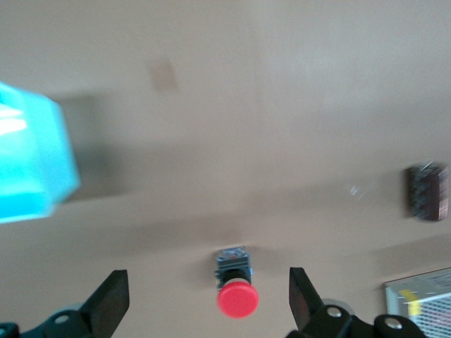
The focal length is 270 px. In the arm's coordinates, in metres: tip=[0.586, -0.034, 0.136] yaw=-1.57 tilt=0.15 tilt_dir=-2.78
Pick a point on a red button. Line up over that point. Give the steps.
Red button: at (238, 297)
Where the gripper would land: (211, 198)
Error right in the picture ≈ 0.024 m
Error up in the picture ≈ -0.079 m
Picture right, in the arm's axes = (cos(yaw), sin(yaw)) = (cos(-1.57), sin(-1.57)) = (0.001, -1.000)
Picture up, in the arm's axes = (-sin(yaw), cos(yaw)) = (1.000, 0.001)
Move = error right × picture right + error up × picture up = 0.024 × (0.001, -1.000) + (-0.079) × (1.000, 0.001) = (-0.079, -0.024) m
Target = tip + move = (0.586, -0.034) + (-0.079, -0.024) = (0.507, -0.058) m
Distance to move = √((-0.079)² + (-0.024)²) = 0.083 m
Already lined up (within 0.02 m)? 0.083 ≥ 0.02, so no
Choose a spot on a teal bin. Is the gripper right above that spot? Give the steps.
Teal bin: at (38, 168)
Where the gripper would land: (211, 198)
Error right in the picture ≈ -0.139 m
Error up in the picture ≈ 0.053 m
Picture right, in the arm's axes = (cos(yaw), sin(yaw)) = (cos(-1.57), sin(-1.57)) = (0.001, -1.000)
Picture up, in the arm's axes = (-sin(yaw), cos(yaw)) = (1.000, 0.001)
Move = error right × picture right + error up × picture up = -0.139 × (0.001, -1.000) + 0.053 × (1.000, 0.001) = (0.053, 0.139) m
Target = tip + move = (0.586, -0.034) + (0.053, 0.139) = (0.639, 0.105) m
Distance to move = √(0.053² + 0.139²) = 0.149 m
Lined up (within 0.02 m)? 0.149 ≥ 0.02, so no
